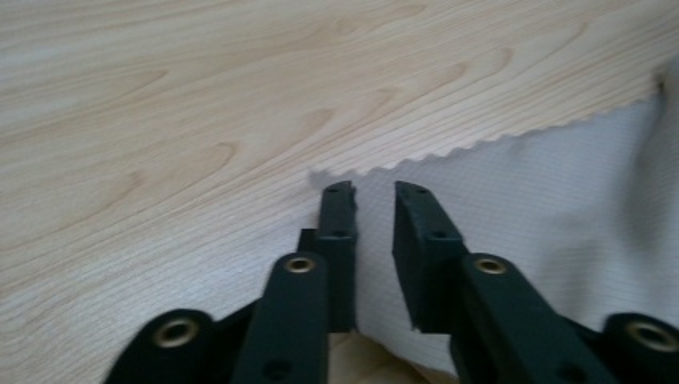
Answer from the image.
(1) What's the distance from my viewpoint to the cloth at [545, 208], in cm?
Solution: Approx. 14.6 cm.
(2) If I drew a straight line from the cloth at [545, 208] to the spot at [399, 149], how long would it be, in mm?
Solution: Approx. 67 mm.
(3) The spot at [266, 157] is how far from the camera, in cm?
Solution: Approx. 15.9 cm.
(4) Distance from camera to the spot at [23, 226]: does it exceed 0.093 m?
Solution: Yes.
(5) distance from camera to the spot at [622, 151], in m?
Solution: Approx. 0.168 m.
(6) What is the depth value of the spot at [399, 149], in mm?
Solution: Approx. 164 mm.
